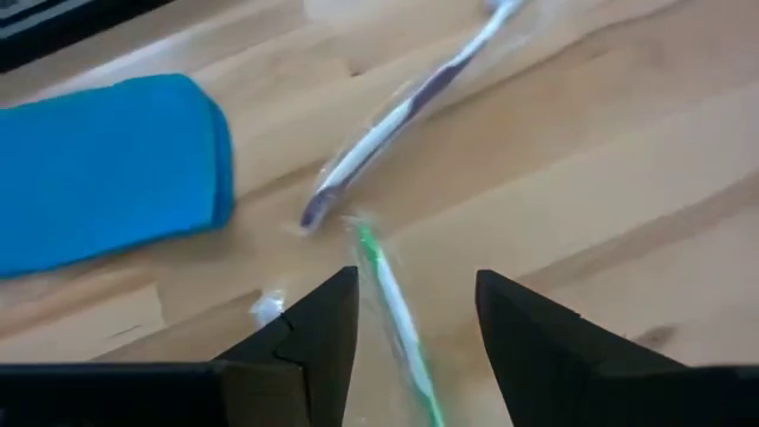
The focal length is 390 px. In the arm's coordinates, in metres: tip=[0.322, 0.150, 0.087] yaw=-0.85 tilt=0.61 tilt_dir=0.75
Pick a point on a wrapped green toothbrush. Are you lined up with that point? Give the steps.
Wrapped green toothbrush: pixel (391, 301)
Going straight down, the gripper lands at: (408, 298)
Error right in the picture ≈ -0.008 m
Error up in the picture ≈ -0.001 m
Picture right, in the arm's axes = (cos(yaw), sin(yaw)) = (cos(-0.85), sin(-0.85)) = (0.660, -0.751)
Picture up, in the arm's axes = (-sin(yaw), cos(yaw)) = (0.751, 0.660)
Move = error right * picture right + error up * picture up = -0.008 * (0.660, -0.751) + (-0.001) * (0.751, 0.660) = (-0.006, 0.005) m
Target = tip + move = (0.322, 0.150) + (-0.006, 0.005) = (0.316, 0.155) m
Length of the move = sqrt((-0.006)^2 + 0.005^2) = 0.008 m
Lined up (within 0.02 m)? 0.008 < 0.02, so yes
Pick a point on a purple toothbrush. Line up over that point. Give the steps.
Purple toothbrush: pixel (397, 119)
Going straight down, the gripper lands at: (408, 298)
Error right in the picture ≈ -0.004 m
Error up in the picture ≈ 0.088 m
Picture right, in the arm's axes = (cos(yaw), sin(yaw)) = (cos(-0.85), sin(-0.85)) = (0.660, -0.751)
Picture up, in the arm's axes = (-sin(yaw), cos(yaw)) = (0.751, 0.660)
Move = error right * picture right + error up * picture up = -0.004 * (0.660, -0.751) + 0.088 * (0.751, 0.660) = (0.063, 0.061) m
Target = tip + move = (0.322, 0.150) + (0.063, 0.061) = (0.385, 0.211) m
Length of the move = sqrt(0.063^2 + 0.061^2) = 0.088 m
Lined up to begin with (within 0.02 m)? 0.088 >= 0.02, so no
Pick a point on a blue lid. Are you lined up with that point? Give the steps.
Blue lid: pixel (107, 166)
Going straight down, the gripper lands at: (408, 298)
Error right in the picture ≈ -0.161 m
Error up in the picture ≈ 0.070 m
Picture right, in the arm's axes = (cos(yaw), sin(yaw)) = (cos(-0.85), sin(-0.85)) = (0.660, -0.751)
Picture up, in the arm's axes = (-sin(yaw), cos(yaw)) = (0.751, 0.660)
Move = error right * picture right + error up * picture up = -0.161 * (0.660, -0.751) + 0.070 * (0.751, 0.660) = (-0.054, 0.167) m
Target = tip + move = (0.322, 0.150) + (-0.054, 0.167) = (0.268, 0.317) m
Length of the move = sqrt((-0.054)^2 + 0.167^2) = 0.176 m
Lined up (within 0.02 m)? 0.176 >= 0.02, so no
